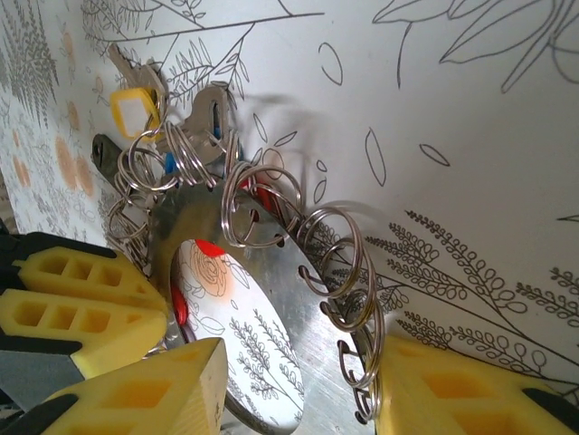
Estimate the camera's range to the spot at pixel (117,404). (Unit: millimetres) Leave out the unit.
66
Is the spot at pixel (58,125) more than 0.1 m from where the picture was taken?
yes
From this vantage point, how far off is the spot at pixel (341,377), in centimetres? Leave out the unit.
10.4
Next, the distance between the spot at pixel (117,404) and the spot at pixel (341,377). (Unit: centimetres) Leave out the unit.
6.2
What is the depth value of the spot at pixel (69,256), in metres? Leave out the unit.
0.161
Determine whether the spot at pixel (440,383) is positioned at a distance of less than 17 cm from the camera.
yes
